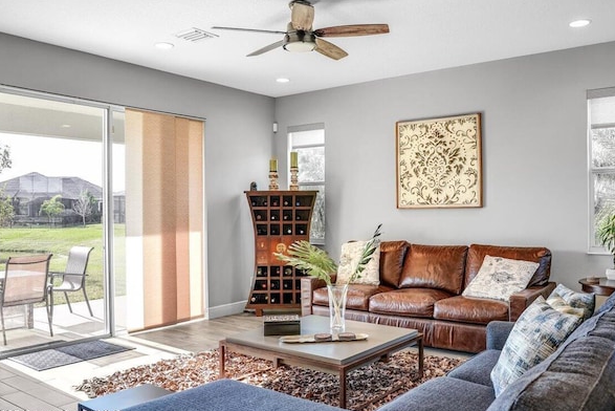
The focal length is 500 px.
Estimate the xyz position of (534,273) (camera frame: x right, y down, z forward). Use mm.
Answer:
(2039, 606, 4477)

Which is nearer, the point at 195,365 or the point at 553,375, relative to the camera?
the point at 553,375

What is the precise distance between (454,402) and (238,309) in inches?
182

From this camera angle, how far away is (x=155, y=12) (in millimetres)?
3874

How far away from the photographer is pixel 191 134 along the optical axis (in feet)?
19.6

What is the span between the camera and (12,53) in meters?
4.42

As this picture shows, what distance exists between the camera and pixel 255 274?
242 inches

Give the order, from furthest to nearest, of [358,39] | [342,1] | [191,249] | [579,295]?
[191,249] → [358,39] → [342,1] → [579,295]

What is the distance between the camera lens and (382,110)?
601cm

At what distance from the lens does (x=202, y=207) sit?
6083mm

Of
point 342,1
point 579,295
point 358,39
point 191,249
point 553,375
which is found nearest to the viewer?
point 553,375

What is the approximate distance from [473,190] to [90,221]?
3939 millimetres

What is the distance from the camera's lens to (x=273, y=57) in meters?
5.08

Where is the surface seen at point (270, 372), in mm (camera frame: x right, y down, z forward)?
(-282, 1288, 3869)

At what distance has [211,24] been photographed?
4.16 meters

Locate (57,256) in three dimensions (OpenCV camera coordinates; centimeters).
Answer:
(-238, 48, 482)

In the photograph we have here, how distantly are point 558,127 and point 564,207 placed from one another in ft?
2.54

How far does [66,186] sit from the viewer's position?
16.0 feet

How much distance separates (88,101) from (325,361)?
3598mm

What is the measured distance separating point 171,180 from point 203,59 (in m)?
1.40

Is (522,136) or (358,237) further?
(358,237)

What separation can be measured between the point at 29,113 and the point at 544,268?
488cm

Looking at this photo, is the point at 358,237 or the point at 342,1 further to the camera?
the point at 358,237
